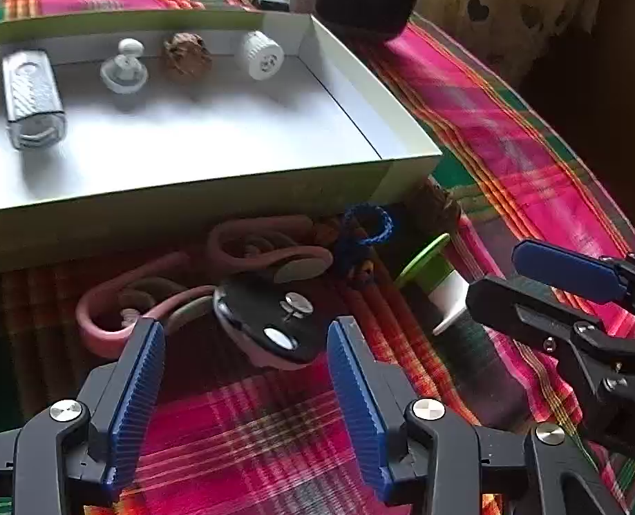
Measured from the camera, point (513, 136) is 34.4 cm away.
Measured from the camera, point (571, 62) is 84.3 cm away.
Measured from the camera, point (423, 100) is 31.7 cm away.
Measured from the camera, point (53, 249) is 13.0 cm away.
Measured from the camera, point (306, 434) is 13.9 cm away.
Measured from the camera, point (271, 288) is 14.7 cm away.
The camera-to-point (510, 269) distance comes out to 23.2 cm.
